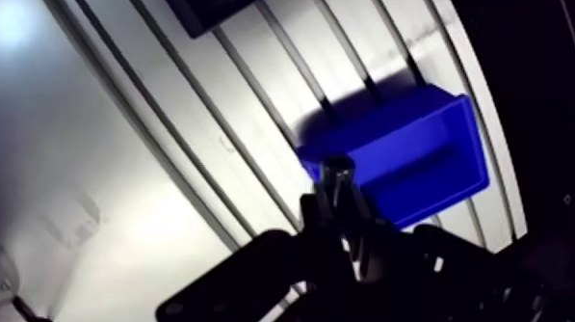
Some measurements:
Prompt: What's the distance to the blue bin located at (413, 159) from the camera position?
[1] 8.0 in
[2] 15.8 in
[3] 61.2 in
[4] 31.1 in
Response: [2]

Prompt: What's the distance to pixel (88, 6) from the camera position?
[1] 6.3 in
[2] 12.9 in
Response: [2]

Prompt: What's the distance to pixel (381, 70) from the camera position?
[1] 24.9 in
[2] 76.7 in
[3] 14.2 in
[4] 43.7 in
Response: [3]

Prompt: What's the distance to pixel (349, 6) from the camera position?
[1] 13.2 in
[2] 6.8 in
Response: [1]

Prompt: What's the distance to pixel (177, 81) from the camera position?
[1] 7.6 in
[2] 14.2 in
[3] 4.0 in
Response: [2]

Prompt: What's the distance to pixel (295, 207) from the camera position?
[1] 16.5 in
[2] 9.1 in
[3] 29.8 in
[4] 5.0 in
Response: [1]

